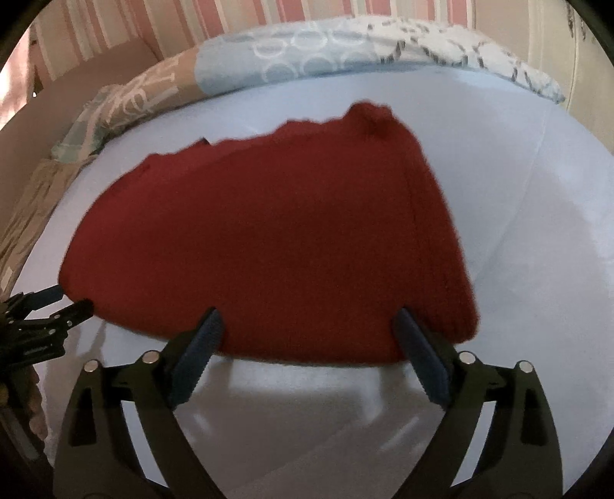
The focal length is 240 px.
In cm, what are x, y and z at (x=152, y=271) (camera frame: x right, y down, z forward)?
(-12.6, 2.1, 16.3)

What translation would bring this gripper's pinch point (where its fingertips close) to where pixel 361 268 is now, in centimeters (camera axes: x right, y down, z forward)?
(3.1, -2.3, 0.9)

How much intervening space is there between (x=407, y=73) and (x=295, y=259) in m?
0.577

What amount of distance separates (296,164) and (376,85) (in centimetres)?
37.1

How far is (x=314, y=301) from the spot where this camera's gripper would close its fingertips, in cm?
0.7

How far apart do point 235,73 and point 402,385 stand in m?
0.717

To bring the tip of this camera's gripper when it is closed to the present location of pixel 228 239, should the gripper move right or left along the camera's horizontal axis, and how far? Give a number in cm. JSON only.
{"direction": "left", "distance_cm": 5.6}

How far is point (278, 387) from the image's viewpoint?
0.129m

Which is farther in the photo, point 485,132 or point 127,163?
point 127,163

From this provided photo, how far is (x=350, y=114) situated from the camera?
0.241 m

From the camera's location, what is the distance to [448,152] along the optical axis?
23.7cm

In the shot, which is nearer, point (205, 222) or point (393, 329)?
point (393, 329)

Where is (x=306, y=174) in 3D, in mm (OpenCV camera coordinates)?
(-1, -56, 181)

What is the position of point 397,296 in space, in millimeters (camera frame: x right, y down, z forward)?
(51, 29, 126)

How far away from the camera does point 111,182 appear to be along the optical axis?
385 millimetres

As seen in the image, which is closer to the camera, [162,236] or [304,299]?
[304,299]

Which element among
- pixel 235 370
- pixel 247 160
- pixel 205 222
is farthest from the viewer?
pixel 247 160

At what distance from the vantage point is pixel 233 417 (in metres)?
0.119

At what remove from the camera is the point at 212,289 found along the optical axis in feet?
0.485

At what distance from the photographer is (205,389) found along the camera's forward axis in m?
0.131

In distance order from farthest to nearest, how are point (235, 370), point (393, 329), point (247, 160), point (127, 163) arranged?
1. point (127, 163)
2. point (247, 160)
3. point (235, 370)
4. point (393, 329)

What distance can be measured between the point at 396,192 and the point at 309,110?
10.84 inches

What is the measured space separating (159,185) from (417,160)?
271 millimetres

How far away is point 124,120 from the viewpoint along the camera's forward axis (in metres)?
0.626

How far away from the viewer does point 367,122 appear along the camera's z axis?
0.222m

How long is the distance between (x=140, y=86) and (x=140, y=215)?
2.448ft

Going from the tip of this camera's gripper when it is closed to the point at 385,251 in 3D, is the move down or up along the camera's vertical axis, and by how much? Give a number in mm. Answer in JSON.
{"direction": "up", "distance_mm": 33}
